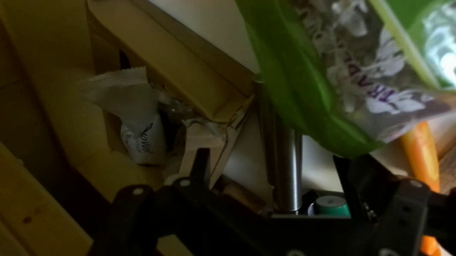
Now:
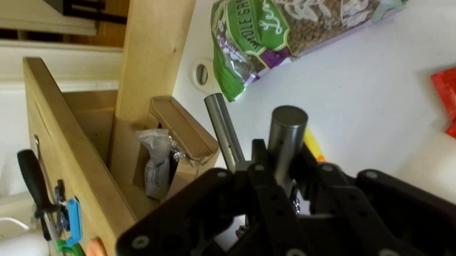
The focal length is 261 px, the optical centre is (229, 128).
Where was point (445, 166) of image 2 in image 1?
out of view
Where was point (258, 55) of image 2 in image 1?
out of view
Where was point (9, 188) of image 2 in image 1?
out of view
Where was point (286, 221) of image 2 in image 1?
on the gripper
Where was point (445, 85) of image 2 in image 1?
out of view
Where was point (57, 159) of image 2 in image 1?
out of view
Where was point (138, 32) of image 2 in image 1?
out of view
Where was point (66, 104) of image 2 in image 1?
out of view
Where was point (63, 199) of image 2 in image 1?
out of view
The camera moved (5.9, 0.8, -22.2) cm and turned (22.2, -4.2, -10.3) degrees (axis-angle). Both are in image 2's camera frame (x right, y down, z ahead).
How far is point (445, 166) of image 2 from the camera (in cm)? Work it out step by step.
In image 1: out of view, so can't triangulate
Depth by eye ≈ 20.6 cm
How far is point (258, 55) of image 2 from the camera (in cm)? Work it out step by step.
In image 1: out of view, so can't triangulate
Depth by eye ≈ 28.6 cm
